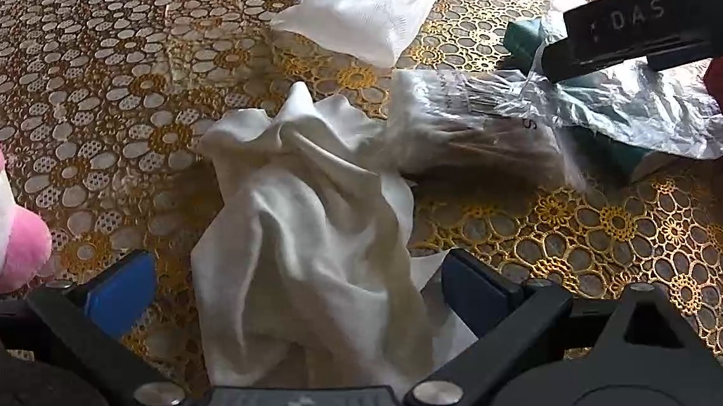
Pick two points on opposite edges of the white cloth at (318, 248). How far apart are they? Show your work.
Physical span ≈ 7.7 cm
Endpoints: (195, 291), (413, 217)
Span in the image = √((413 − 195)² + (291 − 217)²) = 230 px
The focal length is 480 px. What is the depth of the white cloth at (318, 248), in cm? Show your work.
Depth = focal length × physical span / span in the image = 480 × 7.7 / 230 = 16.1 cm
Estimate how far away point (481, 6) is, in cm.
31.1
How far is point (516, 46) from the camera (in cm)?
24.6
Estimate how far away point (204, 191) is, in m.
0.186
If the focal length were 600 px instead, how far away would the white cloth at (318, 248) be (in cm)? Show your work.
Depth = focal length × physical span / span in the image = 600 × 7.7 / 230 = 20.1 cm
